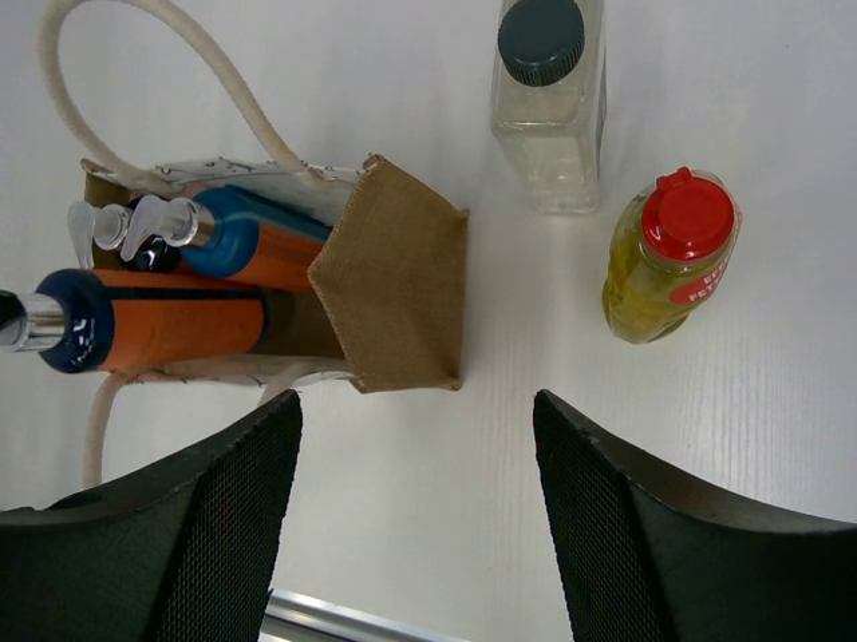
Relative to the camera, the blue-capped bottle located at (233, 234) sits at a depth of 0.314 meters.
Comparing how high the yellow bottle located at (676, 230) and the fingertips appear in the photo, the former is higher.
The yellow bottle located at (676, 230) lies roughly 0.104 meters from the fingertips.
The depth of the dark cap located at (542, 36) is 0.218 meters.
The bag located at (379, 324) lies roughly 0.160 meters from the fingertips.
